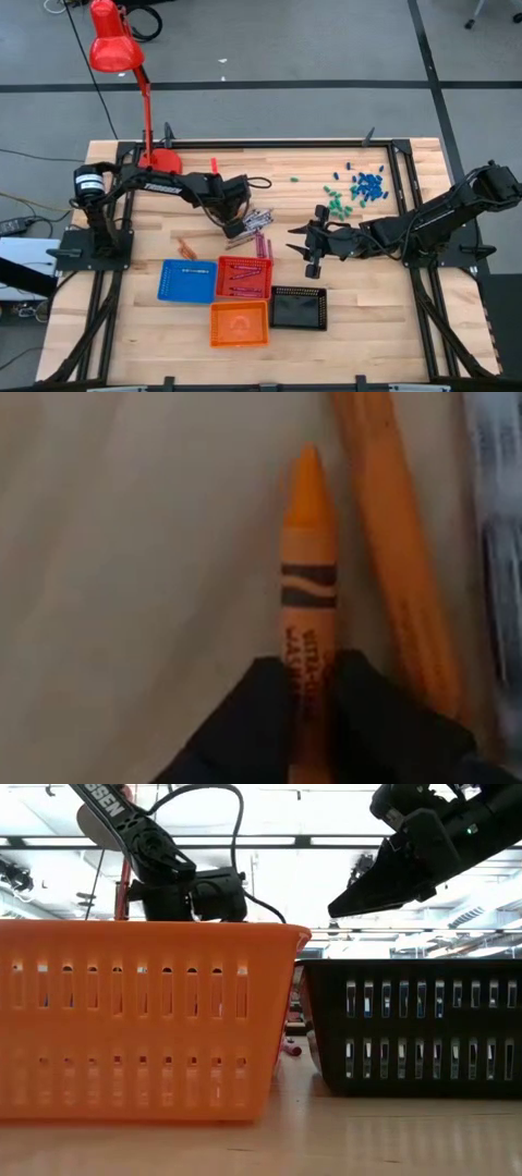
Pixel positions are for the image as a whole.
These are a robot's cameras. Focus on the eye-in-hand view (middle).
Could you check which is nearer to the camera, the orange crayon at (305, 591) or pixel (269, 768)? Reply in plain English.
Checking the orange crayon at (305, 591) against pixel (269, 768), the one with less depth is pixel (269, 768).
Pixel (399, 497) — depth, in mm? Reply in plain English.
From the lens, pixel (399, 497) is about 98 millimetres away.
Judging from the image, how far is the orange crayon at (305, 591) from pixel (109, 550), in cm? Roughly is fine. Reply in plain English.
Measured point to point, the orange crayon at (305, 591) and pixel (109, 550) are 3 centimetres apart.
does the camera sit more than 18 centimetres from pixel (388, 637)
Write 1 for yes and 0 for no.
0
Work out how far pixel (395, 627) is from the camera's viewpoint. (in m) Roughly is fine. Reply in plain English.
The distance from the camera to pixel (395, 627) is 0.10 metres.
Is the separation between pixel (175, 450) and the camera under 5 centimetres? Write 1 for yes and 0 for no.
0
